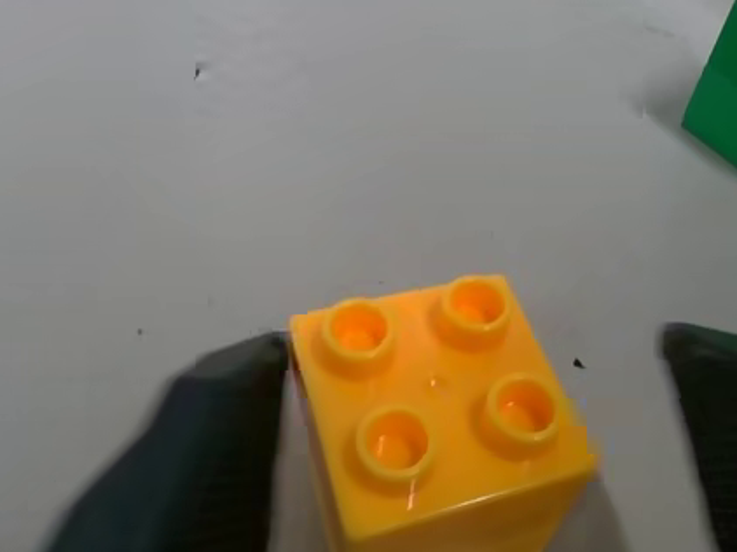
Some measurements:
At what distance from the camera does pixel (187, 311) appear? 13.7 centimeters, roughly.
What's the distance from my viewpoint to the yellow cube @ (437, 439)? 8.1 centimeters from the camera.
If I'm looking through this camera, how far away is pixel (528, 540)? 9.2 centimeters, roughly.
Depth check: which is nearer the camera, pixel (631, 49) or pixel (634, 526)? Going with pixel (634, 526).
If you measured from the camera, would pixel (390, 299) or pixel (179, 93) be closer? Pixel (390, 299) sits closer.
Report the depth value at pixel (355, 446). The depth is 7.9 centimeters.
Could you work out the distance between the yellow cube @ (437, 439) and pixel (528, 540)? Close to 2.4 centimeters.
